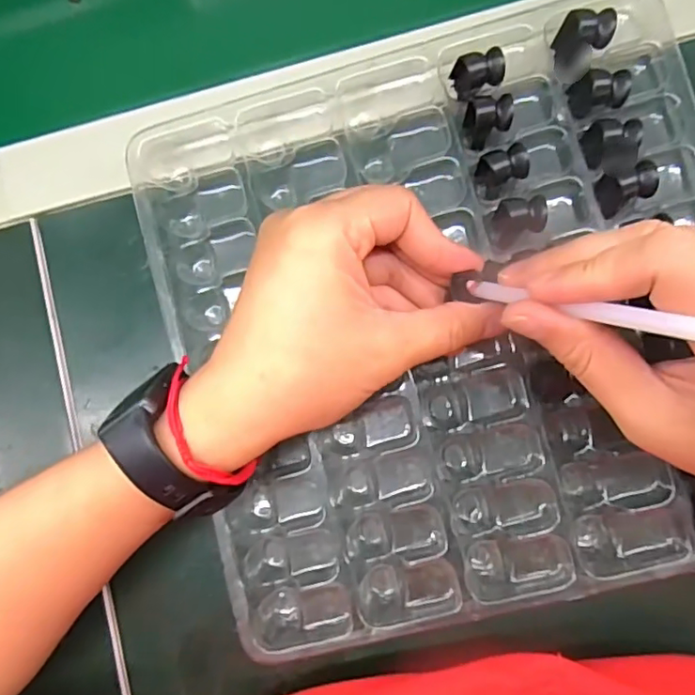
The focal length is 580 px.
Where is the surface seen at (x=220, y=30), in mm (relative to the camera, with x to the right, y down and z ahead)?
(-123, -306, 555)

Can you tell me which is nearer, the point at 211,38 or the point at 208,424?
the point at 208,424

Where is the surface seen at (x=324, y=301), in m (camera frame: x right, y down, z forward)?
(-0.008, -0.016, 0.198)

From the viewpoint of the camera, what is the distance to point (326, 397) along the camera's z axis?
0.666ft

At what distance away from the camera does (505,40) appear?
10.25 inches

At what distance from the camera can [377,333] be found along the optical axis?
8.02 inches

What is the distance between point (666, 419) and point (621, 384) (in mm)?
17

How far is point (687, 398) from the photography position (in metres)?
0.177

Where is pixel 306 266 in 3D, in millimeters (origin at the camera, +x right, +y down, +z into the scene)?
(-14, -28, 196)

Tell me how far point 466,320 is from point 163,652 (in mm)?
223

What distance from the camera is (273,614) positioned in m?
0.273

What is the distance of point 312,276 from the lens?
0.645 ft

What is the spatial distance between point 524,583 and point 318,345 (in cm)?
14.9

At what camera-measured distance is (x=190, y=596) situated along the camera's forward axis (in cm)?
29.2

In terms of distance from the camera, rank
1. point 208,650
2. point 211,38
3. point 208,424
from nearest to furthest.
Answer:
point 208,424
point 208,650
point 211,38

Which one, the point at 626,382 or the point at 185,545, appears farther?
the point at 185,545

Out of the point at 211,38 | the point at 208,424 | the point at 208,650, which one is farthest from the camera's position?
the point at 211,38

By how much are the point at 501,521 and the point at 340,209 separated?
0.157 meters

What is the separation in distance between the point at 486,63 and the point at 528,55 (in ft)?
0.080

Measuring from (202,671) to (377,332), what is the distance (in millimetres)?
204

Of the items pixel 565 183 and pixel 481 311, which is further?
pixel 565 183

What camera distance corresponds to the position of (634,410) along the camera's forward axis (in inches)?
7.48

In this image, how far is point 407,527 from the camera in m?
0.262
